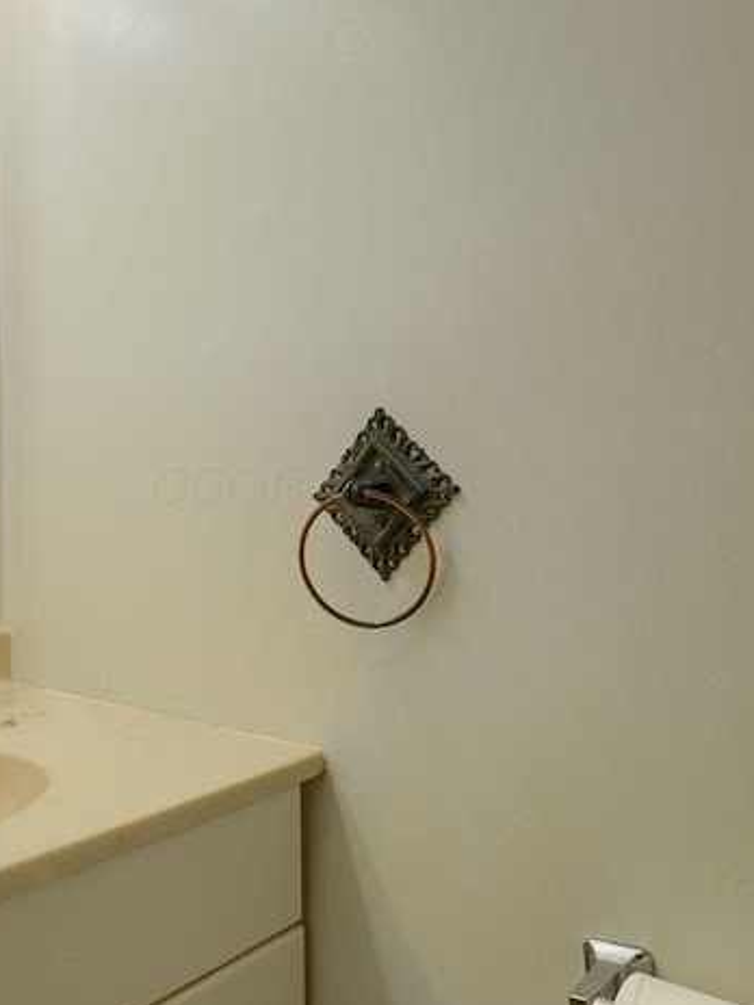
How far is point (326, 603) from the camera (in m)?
0.91
